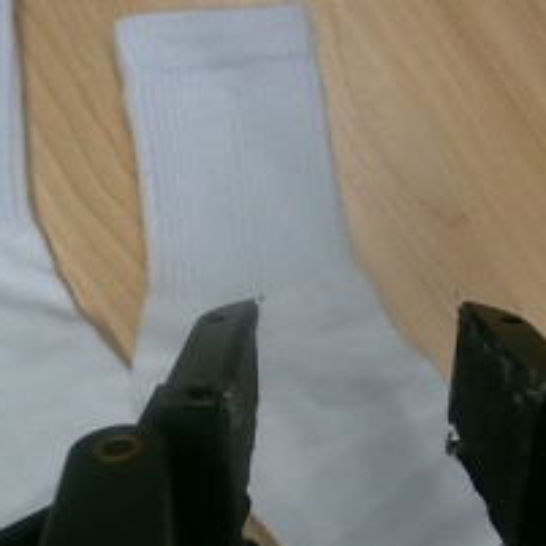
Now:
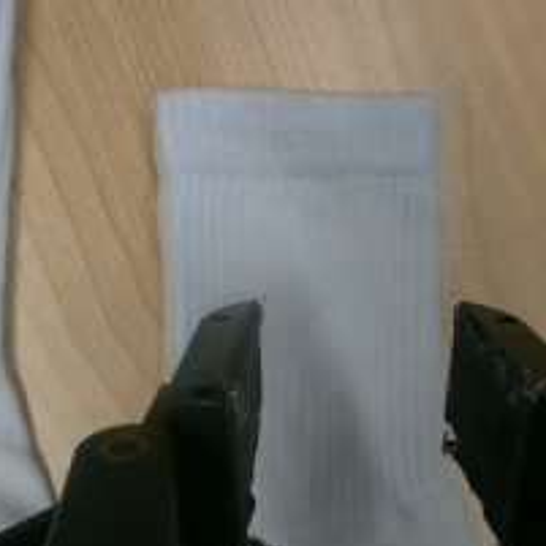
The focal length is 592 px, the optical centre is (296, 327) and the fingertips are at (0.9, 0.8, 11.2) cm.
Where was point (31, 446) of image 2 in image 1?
[56, 269]
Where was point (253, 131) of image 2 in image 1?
[183, 38]
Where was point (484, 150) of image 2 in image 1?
[350, 41]
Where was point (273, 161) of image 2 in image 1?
[199, 59]
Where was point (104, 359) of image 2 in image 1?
[100, 207]
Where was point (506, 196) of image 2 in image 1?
[370, 70]
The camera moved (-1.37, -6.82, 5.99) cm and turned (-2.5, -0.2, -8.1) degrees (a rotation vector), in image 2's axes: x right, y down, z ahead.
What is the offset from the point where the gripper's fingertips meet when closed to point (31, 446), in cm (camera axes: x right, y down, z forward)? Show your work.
In image 1: (56, 269)
Lens distortion: small
With the camera's turn undone = (56, 269) rotated by (2.5, 0.2, 8.1) degrees = (69, 210)
Parallax in y = 210 − 446 = -236 px
Pixels from centre = 210 − 327 = -117 px
Depth = (focal length × move down − pixels from centre × move ahead) / parallax = (592 × (-6.82) − (-117) × 5.99) / (-236) = (-4037.44 − (-700.83)) / (-236) = -3336.61 / (-236) = 14.1 cm
Right of the camera = (x − centre x) × depth / focal length = (31 − 296) × 14.1 / 592 = -6.3 cm
Down from the camera = (y − centre y) × depth / focal length = (446 − 327) × 14.1 / 592 = 2.8 cm
From the fingertips = (right, down, depth) − fingertips = (-6.3, 2.8, 14.1) − (0.9, 0.8, 11.2) = (-7.2, 2.0, 2.9) cm
Between the fingers? no
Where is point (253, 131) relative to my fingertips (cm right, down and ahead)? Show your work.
In image 1: (183, 38)
Lens distortion: small
With the camera's turn undone = (183, 38) rotated by (2.5, 0.2, 8.1) degrees = (227, -8)
Parallax in y = -8 − 131 = -139 px
Pixels from centre = -8 − 327 = -335 px
Depth = (focal length × move down − pixels from centre × move ahead) / parallax = (592 × (-6.82) − (-335) × 5.99) / (-139) = (-4037.44 − (-2006.65)) / (-139) = -2030.79 / (-139) = 14.6 cm
Right of the camera = (x − centre x) × depth / focal length = (253 − 296) × 14.6 / 592 = -1.1 cm
Down from the camera = (y − centre y) × depth / focal length = (131 − 327) × 14.6 / 592 = -4.8 cm
From the fingertips = (right, down, depth) − fingertips = (-1.1, -4.8, 14.6) − (0.9, 0.8, 11.2) = (-2.0, -5.6, 3.4) cm
Between the fingers? no
